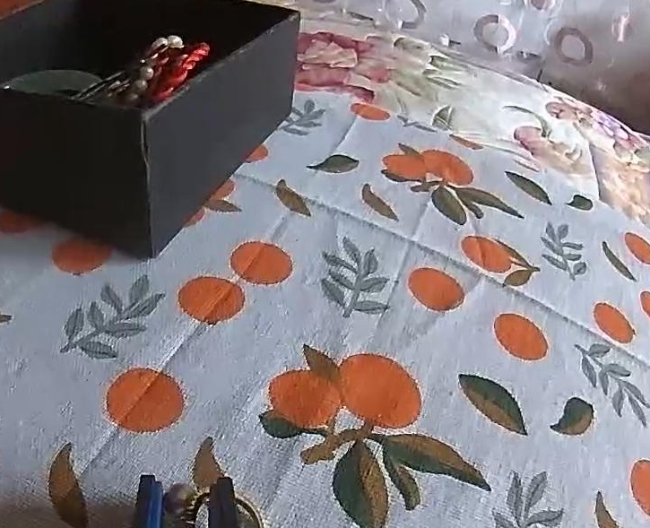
Estimate the distance between the camera and the surface at (506,4).
Answer:
69.2 inches
Could you tell me how far apart the surface at (486,56) and the surface at (248,197) really are?
Answer:
77.1 inches
the depth at the surface at (244,385)?
Answer:
6.0 inches
How long would a straight line from the surface at (244,385) to the surface at (336,302) be?
Answer:
1.8 inches
What distance is the surface at (347,172) from the camera at?
Answer:
9.5 inches
In the actual world, the surface at (506,4) is how far from the surface at (444,87)?
Answer:
39.7 inches
Compared with the surface at (336,302), is the surface at (444,87) farther from the camera?
Answer:
yes
